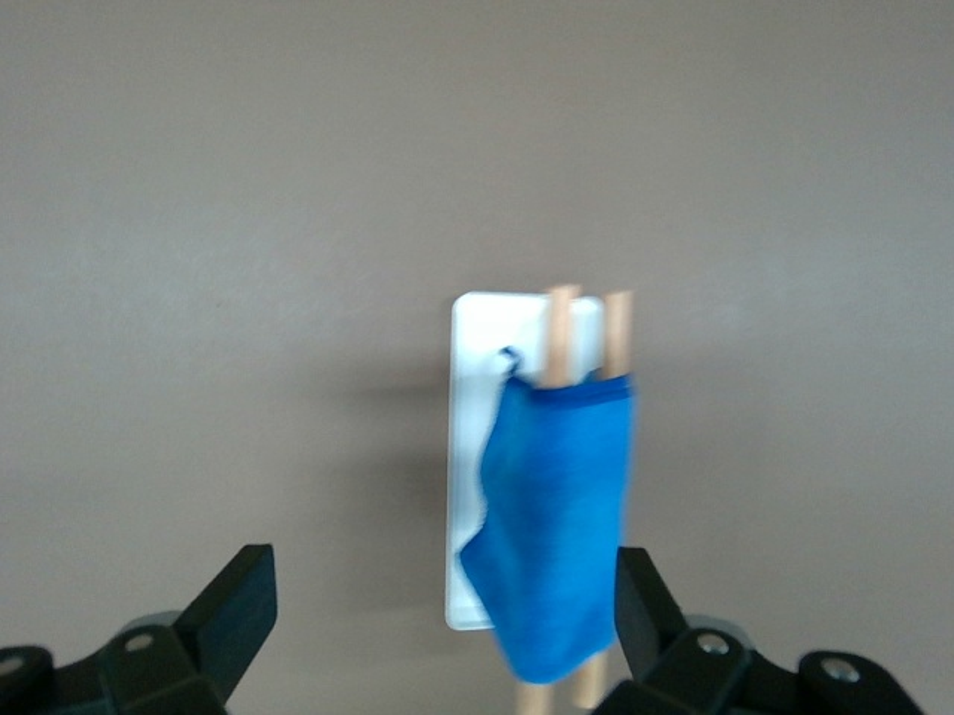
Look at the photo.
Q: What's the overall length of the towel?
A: 15.3 cm.
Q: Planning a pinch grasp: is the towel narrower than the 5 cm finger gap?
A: No.
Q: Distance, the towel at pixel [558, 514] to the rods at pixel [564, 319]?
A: 10.0 cm.
